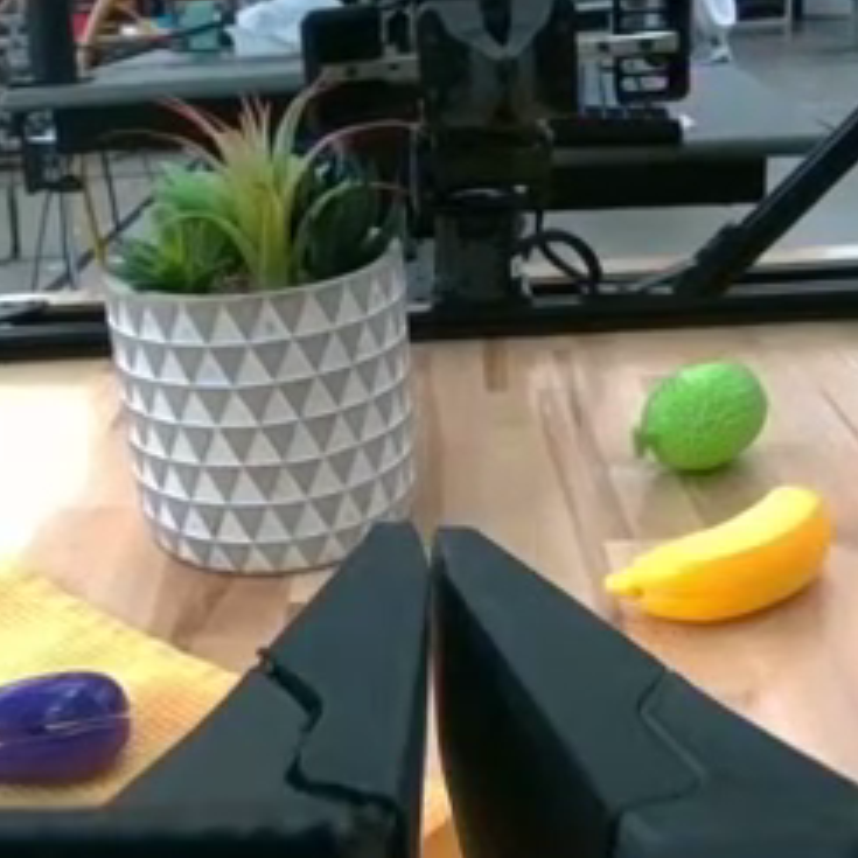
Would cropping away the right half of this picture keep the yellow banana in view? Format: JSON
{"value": "no"}
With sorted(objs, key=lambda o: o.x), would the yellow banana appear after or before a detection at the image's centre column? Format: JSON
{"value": "after"}
